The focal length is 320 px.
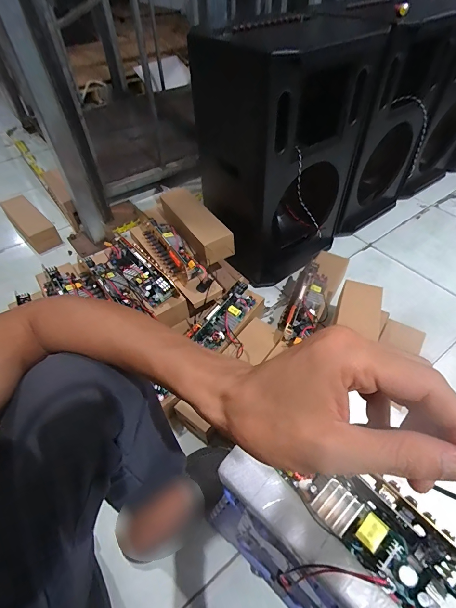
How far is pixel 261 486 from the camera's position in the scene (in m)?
0.361

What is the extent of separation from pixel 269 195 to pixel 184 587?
2.689ft

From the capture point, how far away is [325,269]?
898 millimetres

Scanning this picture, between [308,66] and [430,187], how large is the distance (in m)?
0.983

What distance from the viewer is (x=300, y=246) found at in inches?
39.31

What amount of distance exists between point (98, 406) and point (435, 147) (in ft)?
5.499

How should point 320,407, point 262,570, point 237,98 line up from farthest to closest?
1. point 237,98
2. point 262,570
3. point 320,407

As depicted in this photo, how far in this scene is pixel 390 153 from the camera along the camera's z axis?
1218 mm

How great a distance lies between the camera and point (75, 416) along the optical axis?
9.66 inches

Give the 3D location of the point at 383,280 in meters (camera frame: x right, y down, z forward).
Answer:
(0.485, -0.074, 0.980)

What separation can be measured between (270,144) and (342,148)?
0.836 ft

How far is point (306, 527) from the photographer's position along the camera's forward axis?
1.100ft

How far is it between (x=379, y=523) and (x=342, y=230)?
97.4 cm

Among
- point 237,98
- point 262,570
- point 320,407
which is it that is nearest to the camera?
point 320,407

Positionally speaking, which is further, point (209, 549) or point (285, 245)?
point (285, 245)

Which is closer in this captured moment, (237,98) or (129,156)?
(237,98)

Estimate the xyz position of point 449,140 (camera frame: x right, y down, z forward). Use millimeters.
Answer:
(940, -693, 1331)

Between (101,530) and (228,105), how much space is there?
0.986 metres

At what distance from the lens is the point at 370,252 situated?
1.072 metres

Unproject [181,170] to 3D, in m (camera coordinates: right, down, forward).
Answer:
(-0.198, -0.567, 1.334)

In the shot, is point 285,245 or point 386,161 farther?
point 386,161

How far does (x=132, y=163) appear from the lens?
4.261 feet

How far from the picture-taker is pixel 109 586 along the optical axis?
544 mm
